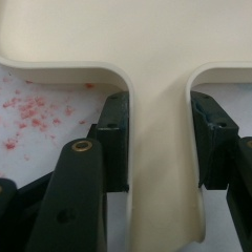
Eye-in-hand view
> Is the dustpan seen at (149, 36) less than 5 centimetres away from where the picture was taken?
no
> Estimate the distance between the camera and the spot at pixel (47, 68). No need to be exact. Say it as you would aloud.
nine centimetres
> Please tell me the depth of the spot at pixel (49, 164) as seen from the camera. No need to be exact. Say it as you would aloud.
twelve centimetres
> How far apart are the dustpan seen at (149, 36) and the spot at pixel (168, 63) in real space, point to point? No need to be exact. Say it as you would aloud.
two centimetres
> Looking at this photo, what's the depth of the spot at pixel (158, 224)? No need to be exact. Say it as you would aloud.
nine centimetres
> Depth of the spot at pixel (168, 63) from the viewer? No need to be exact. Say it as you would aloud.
eleven centimetres
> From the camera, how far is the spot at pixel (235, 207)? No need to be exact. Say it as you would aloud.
seven centimetres
